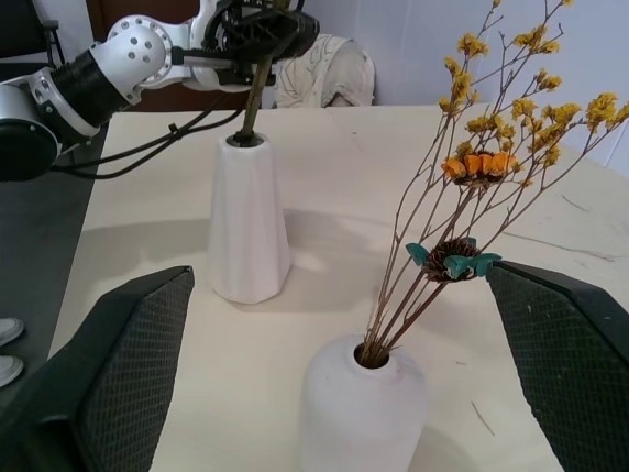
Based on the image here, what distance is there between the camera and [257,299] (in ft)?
1.28

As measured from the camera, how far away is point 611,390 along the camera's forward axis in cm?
6.4

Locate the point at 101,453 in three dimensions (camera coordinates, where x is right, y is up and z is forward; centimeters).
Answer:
(-3.0, -3.0, 5.9)

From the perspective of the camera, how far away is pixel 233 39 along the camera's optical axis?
296 millimetres

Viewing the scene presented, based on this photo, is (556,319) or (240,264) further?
(240,264)

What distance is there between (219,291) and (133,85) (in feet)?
0.63

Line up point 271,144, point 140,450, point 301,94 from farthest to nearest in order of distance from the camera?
1. point 301,94
2. point 271,144
3. point 140,450

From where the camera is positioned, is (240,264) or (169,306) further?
(240,264)

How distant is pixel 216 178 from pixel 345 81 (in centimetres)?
106.5

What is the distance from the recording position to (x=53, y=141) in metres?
0.35

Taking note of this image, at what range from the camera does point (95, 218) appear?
48.5cm

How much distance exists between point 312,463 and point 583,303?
8.93 inches

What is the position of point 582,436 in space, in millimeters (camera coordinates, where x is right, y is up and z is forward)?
(44, -33, 70)

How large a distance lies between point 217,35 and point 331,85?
1.02 meters

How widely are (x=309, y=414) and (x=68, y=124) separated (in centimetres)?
30.2

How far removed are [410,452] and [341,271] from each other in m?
0.23

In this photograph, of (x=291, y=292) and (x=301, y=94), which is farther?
(x=301, y=94)

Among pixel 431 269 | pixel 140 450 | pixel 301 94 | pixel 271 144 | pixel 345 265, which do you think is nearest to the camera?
pixel 140 450

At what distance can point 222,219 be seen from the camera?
1.166ft

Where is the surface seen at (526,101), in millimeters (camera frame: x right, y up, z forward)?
(94, 60, 193)

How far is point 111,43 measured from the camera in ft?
1.14

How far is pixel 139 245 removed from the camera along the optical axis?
45.3 centimetres

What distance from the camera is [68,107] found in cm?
35.0
